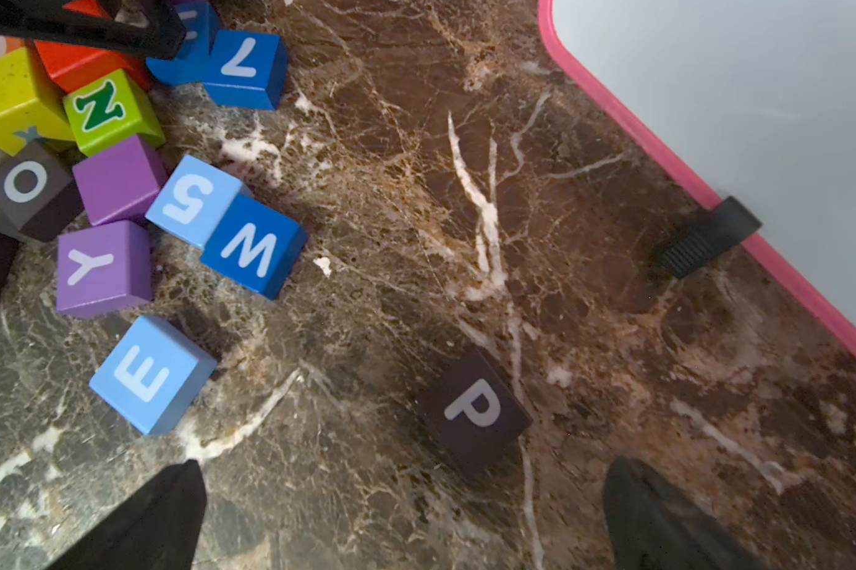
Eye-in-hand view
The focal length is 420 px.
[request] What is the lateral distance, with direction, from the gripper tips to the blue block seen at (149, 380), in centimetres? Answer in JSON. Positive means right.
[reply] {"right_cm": -9}
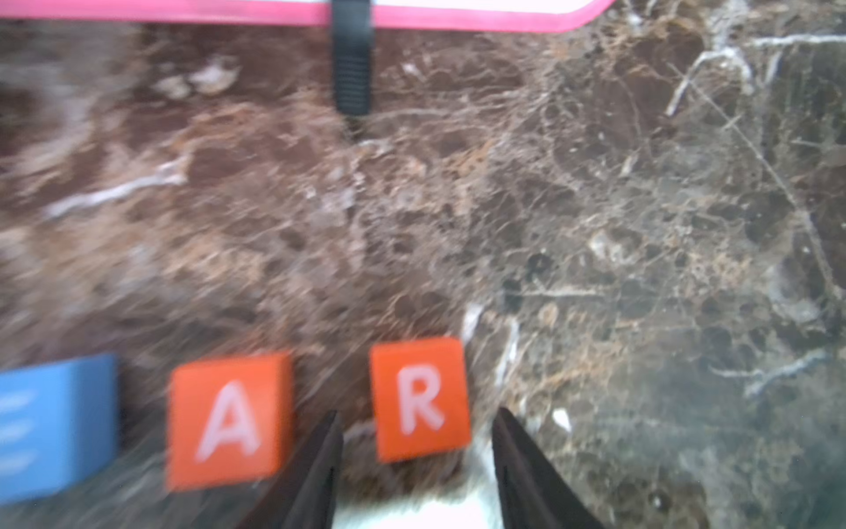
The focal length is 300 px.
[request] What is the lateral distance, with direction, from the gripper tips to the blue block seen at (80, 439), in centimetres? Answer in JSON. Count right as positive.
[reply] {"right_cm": -9}
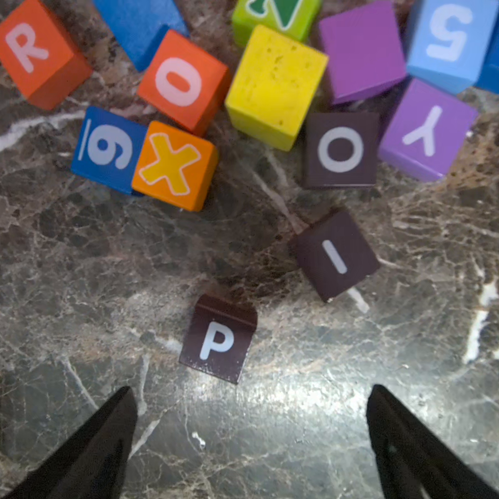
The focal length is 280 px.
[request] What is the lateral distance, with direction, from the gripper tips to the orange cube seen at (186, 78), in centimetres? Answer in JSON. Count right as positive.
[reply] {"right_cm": -3}
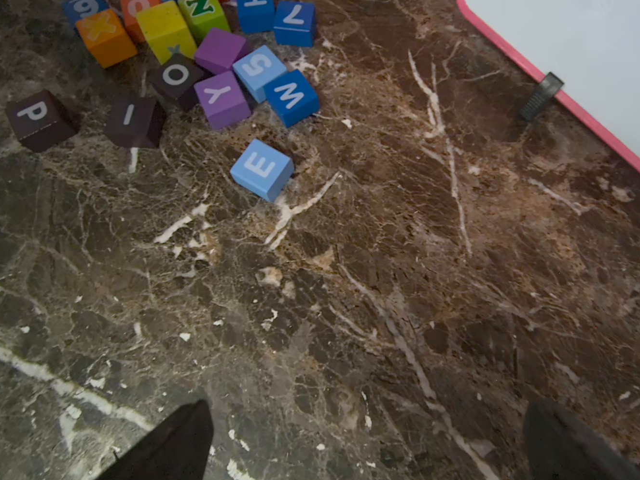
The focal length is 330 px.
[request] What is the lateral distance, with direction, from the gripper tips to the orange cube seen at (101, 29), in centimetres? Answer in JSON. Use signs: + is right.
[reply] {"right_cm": -20}
